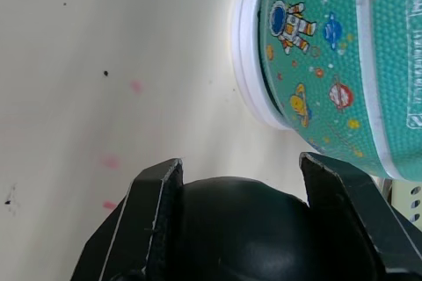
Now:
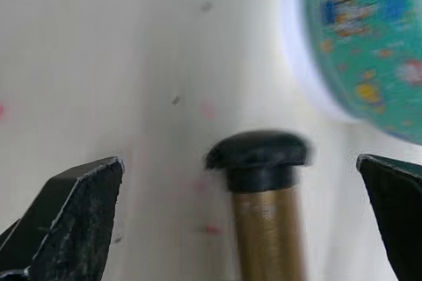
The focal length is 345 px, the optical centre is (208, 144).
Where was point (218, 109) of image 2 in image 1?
[154, 81]
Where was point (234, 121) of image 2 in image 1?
[168, 96]
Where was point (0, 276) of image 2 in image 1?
on the gripper
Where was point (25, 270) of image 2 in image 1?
on the gripper
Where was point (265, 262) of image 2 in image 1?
hidden
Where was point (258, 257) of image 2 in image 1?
hidden
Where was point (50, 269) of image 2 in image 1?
on the gripper
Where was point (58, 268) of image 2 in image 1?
on the gripper
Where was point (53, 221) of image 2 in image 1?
on the gripper
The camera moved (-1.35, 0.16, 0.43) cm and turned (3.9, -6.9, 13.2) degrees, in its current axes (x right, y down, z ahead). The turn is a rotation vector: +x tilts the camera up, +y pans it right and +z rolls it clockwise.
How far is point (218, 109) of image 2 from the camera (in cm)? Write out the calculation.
Same point in image 1: (154, 81)
Lens distortion: small
Without the rotation = (154, 81) rotated by (-3.9, 6.9, -13.2) degrees = (186, 114)
Shift in x = 186 - 218 = -32 px
Pixels from centre = 186 - 208 = -22 px
Depth = (focal length · move right - pixels from centre · move ahead) / shift = (345 · (-1.35) - (-22) · 0.43) / (-32) = (-465.75 - (-9.46)) / (-32) = -456.29 / (-32) = 14.3 cm
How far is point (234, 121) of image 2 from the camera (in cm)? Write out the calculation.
Same point in image 1: (168, 96)
Lens distortion: small
Without the rotation = (168, 96) rotated by (-3.9, 6.9, -13.2) degrees = (202, 125)
Shift in x = 202 - 234 = -32 px
Pixels from centre = 202 - 208 = -6 px
Depth = (focal length · move right - pixels from centre · move ahead) / shift = (345 · (-1.35) - (-6) · 0.43) / (-32) = (-465.75 - (-2.58)) / (-32) = -463.17 / (-32) = 14.5 cm
